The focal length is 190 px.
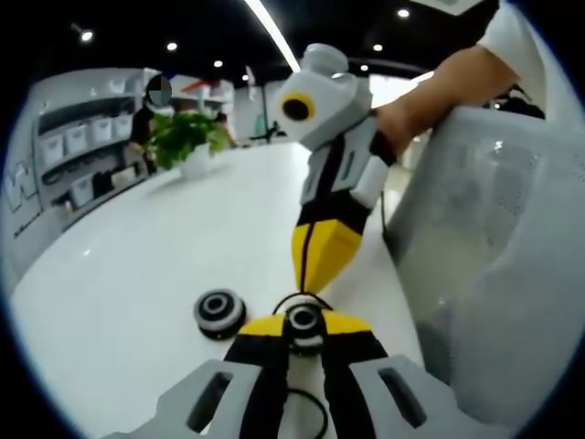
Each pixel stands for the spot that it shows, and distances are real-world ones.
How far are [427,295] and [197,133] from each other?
776 mm

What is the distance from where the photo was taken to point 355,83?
0.386ft

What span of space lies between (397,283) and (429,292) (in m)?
0.036

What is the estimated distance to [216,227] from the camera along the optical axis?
29.3cm

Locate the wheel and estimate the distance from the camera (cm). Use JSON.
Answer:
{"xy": [303, 324], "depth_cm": 11.9}

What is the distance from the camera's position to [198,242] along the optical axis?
10.05 inches

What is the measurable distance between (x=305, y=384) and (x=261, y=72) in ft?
19.210

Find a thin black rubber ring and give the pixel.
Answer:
[285,300]

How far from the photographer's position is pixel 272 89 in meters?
4.280

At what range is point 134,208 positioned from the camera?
1.462 ft

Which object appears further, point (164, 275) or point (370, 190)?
point (164, 275)

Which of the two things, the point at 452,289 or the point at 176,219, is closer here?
the point at 452,289

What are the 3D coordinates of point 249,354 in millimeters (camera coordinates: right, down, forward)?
(-20, 53, 64)

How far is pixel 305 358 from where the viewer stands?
4.40 inches

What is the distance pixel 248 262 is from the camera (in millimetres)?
212

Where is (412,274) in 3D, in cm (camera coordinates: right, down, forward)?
(12.6, 5.5, 18.4)

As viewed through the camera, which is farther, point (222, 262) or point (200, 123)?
point (200, 123)

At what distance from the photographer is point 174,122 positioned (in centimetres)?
55.6

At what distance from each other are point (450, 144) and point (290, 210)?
264 mm
